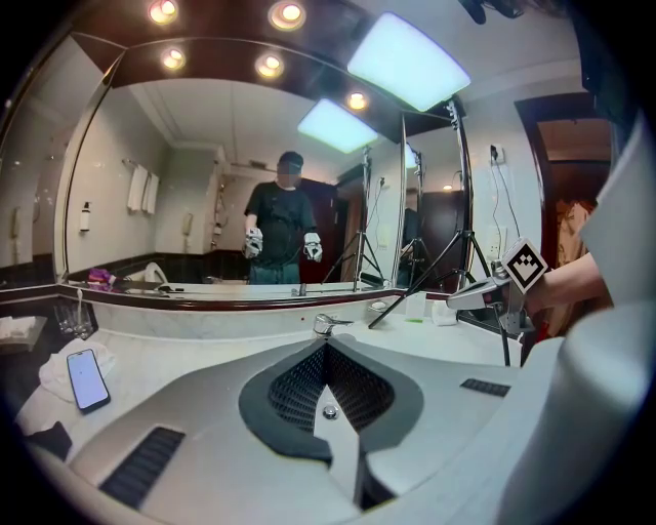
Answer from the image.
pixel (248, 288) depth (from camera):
90 cm
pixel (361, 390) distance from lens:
7 cm
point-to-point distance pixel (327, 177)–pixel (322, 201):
32 cm
